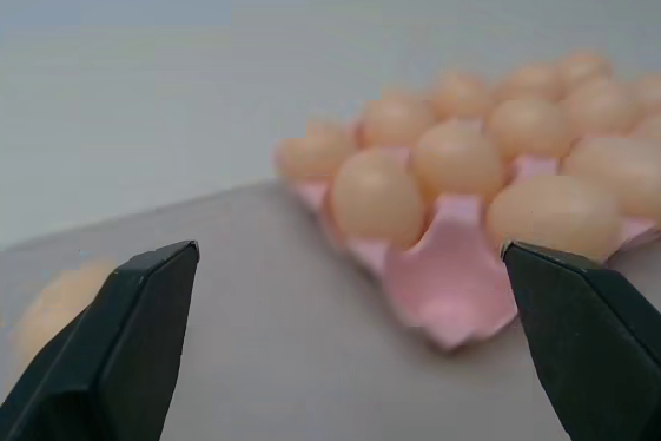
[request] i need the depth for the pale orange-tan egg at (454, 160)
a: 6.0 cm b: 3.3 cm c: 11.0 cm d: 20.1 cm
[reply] d: 20.1 cm
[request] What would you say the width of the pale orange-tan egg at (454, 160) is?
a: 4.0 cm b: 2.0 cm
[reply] a: 4.0 cm
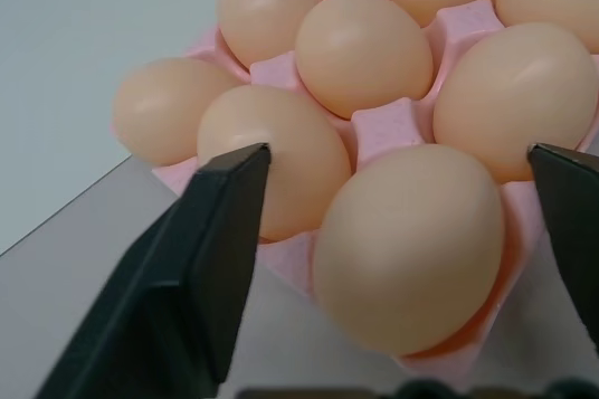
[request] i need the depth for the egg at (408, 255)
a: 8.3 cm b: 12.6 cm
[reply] a: 8.3 cm
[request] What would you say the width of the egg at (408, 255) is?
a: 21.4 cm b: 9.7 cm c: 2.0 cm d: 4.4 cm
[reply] d: 4.4 cm
